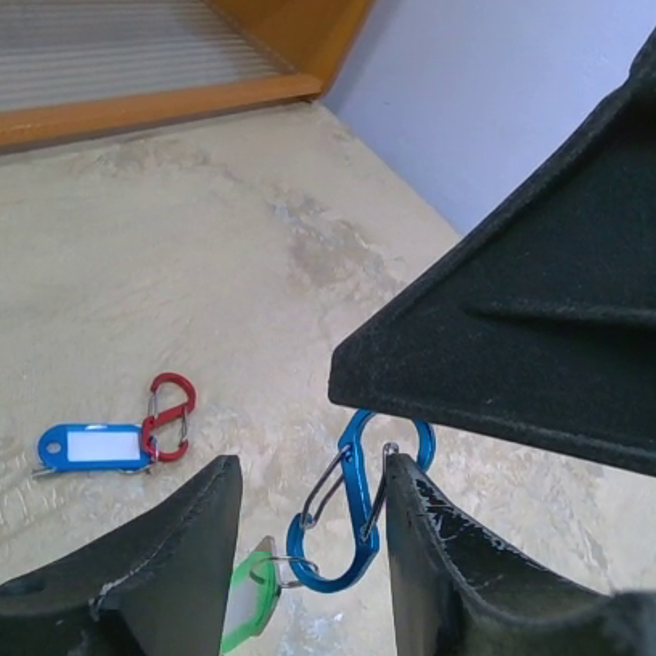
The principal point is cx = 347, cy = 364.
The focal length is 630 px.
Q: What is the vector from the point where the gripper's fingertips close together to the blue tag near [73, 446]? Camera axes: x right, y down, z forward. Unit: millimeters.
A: (-109, 10, 119)
